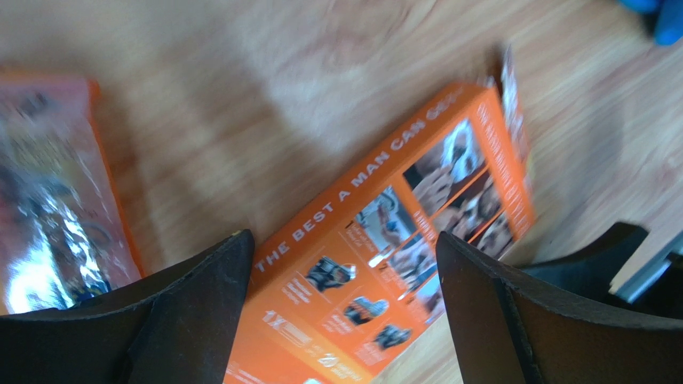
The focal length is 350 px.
Say how far pixel (266, 182) is from the blister pack at (47, 216).
Just about 7.1cm.
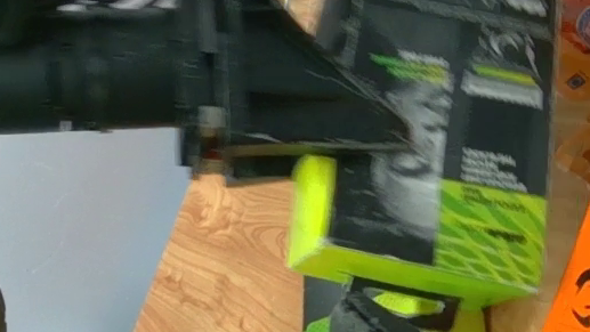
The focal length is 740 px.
Say how far pixel (490, 94) is from pixel (547, 240).
Just about 10.6cm.
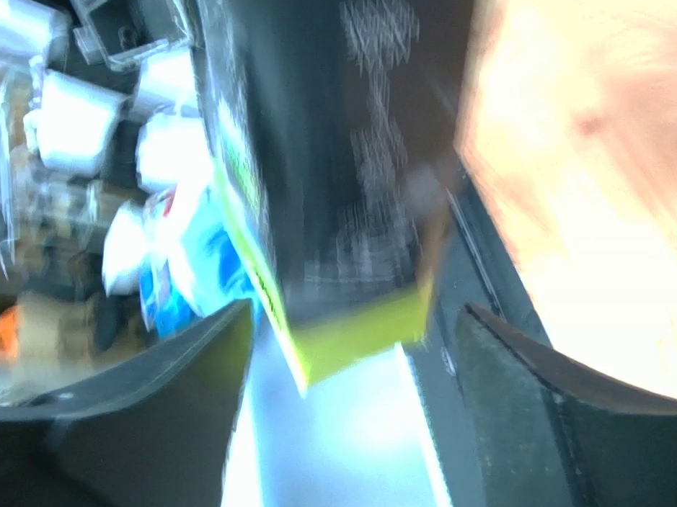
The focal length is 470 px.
Say how far pixel (317, 196) is from the pack at (332, 189).
Just about 0.4cm.
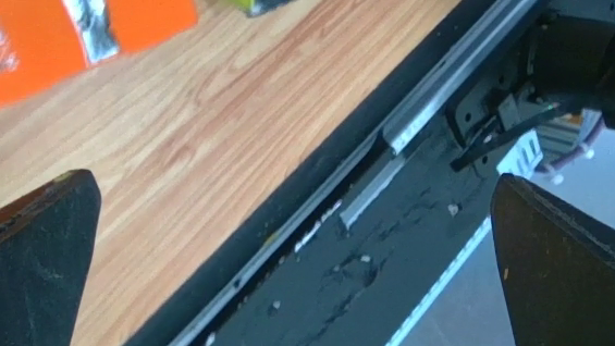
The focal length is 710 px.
Say how far pixel (123, 314) is from pixel (208, 194).
Just about 7.2cm.
